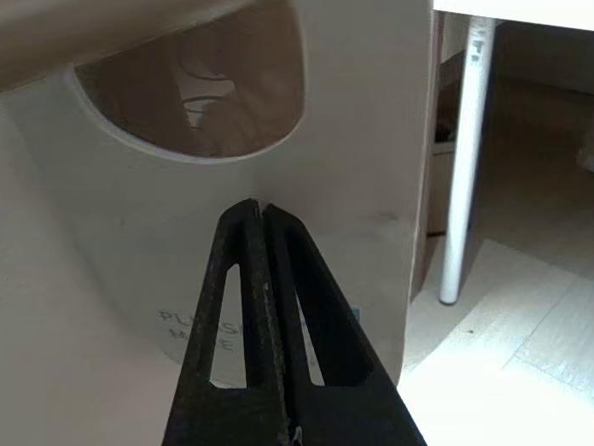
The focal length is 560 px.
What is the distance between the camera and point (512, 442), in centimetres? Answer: 110.7 centimetres
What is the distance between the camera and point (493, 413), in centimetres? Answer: 115.6 centimetres
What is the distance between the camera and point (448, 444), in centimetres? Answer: 110.4 centimetres
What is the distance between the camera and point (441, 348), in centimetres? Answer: 128.2 centimetres
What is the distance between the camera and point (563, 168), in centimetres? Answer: 176.4 centimetres
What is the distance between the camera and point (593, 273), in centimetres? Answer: 143.3 centimetres
